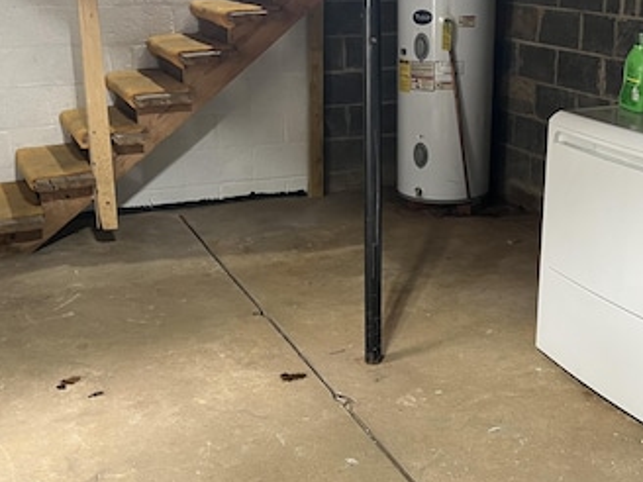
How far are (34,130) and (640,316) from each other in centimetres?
322

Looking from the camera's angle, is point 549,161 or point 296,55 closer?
point 549,161

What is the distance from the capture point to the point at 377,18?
2.80 meters

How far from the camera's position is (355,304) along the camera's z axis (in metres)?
3.70

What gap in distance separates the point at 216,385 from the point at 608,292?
1269mm

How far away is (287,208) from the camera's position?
503 centimetres

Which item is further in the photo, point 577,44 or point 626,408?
point 577,44

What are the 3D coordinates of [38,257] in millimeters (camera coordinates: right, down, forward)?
(-1251, 74, 4290)

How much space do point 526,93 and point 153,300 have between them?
224cm

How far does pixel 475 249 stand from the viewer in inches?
169

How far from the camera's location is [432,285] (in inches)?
153

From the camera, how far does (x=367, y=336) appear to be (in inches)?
125

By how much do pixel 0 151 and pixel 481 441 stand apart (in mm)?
3050

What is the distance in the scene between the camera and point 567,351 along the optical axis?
3.04 m

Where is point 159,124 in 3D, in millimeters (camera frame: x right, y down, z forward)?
(-742, -538, 4419)

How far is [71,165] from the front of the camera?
174 inches

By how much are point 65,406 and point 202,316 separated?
0.78 metres

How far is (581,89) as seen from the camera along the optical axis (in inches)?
172

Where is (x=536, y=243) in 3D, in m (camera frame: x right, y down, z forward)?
(1.01, 0.01, 4.35)

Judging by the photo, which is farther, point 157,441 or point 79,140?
point 79,140

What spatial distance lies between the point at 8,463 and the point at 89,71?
203cm
